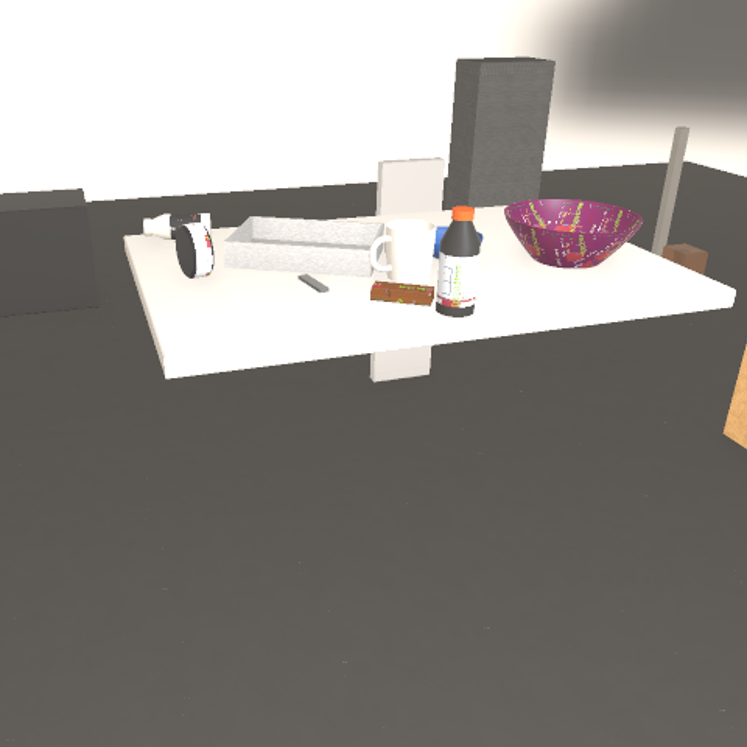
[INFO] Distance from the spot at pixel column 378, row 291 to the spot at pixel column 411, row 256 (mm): 98
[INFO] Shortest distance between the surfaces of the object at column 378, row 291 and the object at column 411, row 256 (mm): 42
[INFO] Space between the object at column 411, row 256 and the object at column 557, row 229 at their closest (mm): 146
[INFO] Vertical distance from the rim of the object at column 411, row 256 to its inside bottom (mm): 77
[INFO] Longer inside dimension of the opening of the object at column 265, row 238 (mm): 234
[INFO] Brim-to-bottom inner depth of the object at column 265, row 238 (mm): 40
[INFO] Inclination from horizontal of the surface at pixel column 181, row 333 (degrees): 0
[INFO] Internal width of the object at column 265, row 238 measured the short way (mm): 154
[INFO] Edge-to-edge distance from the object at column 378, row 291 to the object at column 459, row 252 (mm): 9
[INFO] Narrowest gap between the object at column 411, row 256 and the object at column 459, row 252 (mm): 91
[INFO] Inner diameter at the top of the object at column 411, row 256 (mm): 74
